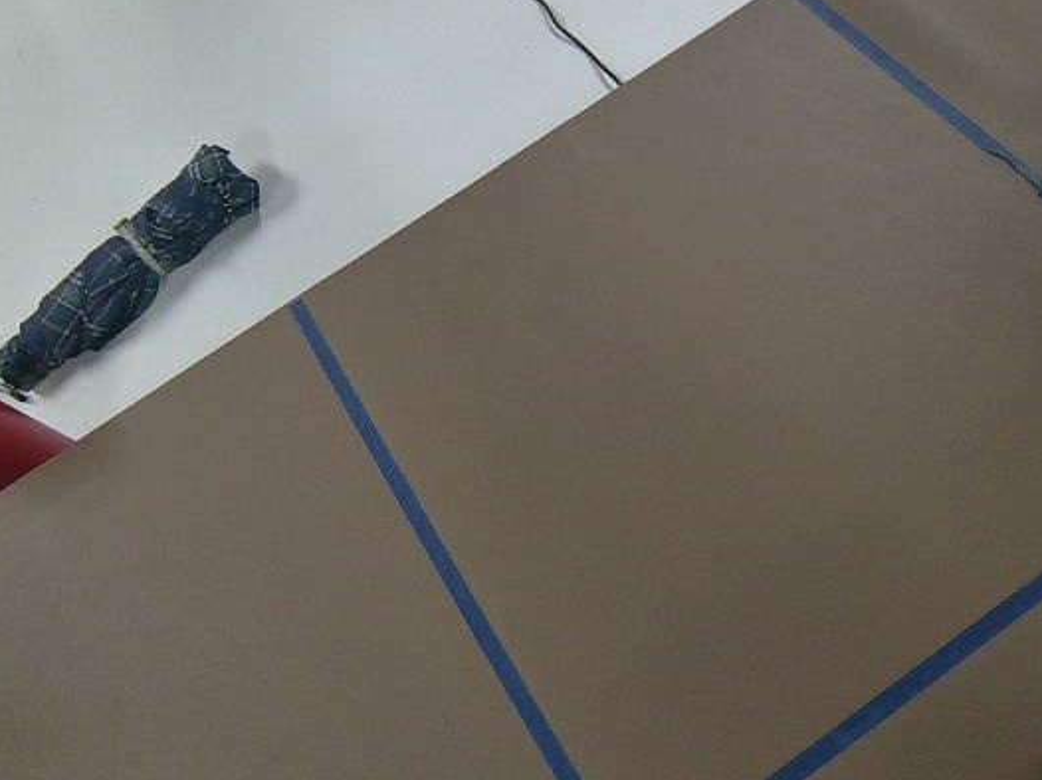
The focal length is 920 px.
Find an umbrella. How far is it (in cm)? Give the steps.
Location: (105, 292)
Edge pixels: (7, 381), (238, 170)
Size in pixels = √((238 - 7)² + (381 - 170)²) = 313 px
Physical size ≈ 24.5 cm
Distance = focal length · physical size / size in pixels = 920 · 24.5 / 313 = 72.0 cm
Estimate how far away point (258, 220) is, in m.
0.777
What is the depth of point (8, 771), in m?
0.504
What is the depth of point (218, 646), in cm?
51.2
